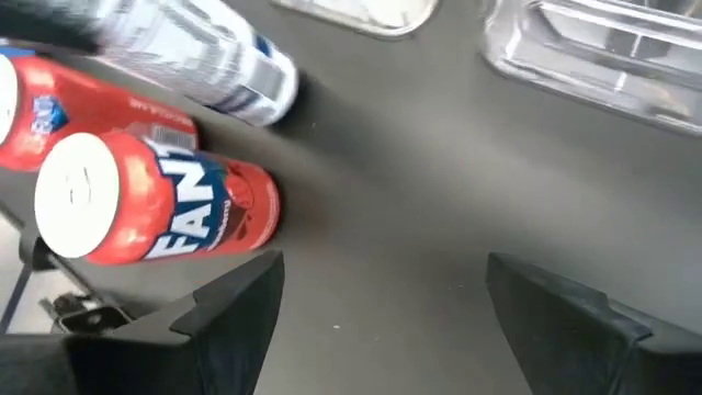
Of pixel <178, 24> and pixel <652, 194>, the camera is farther from pixel <652, 194>.
The camera is separated from pixel <281, 359> by 10.3 inches.
Pixel <416, 270> sits 9.1 inches from the camera.
